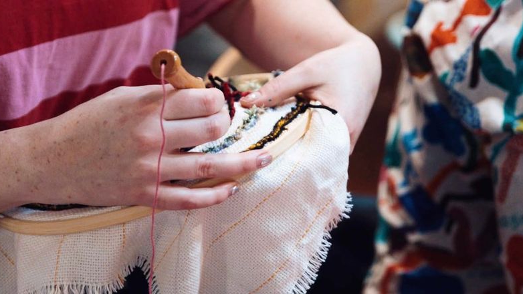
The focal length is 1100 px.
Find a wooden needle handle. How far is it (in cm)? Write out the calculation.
Pixel: (174, 71)
Opposite edges: (154, 55), (202, 88)
Apparent size = sqrt((202 - 154)**2 + (88 - 55)**2) = 58 px
Real size ~ 4.0 cm
Distance from the camera = focal length * real size / apparent size = 1100 * 4.0 / 58 = 75.9 cm
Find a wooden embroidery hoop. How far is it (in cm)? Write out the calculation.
Pixel: (143, 210)
Opposite edges: (16, 232), (271, 76)
Apparent size = sqrt((271 - 16)**2 + (232 - 76)**2) = 299 px
Real size ~ 22.5 cm
Distance from the camera = focal length * real size / apparent size = 1100 * 22.5 / 299 = 82.8 cm
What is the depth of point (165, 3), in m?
1.02
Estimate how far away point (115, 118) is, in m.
0.79
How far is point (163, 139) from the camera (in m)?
0.78
